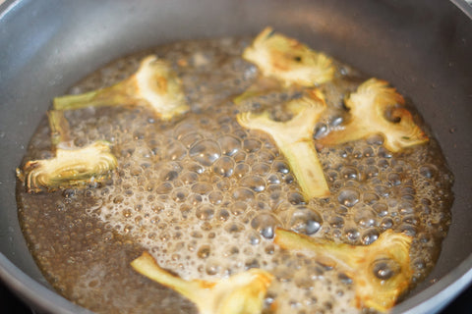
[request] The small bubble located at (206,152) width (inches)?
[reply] 0.6 inches
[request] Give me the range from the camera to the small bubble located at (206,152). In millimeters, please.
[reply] 400 millimeters
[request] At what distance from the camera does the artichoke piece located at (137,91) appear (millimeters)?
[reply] 430 millimeters
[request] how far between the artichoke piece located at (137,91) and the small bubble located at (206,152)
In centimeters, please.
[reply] 6.0 centimeters
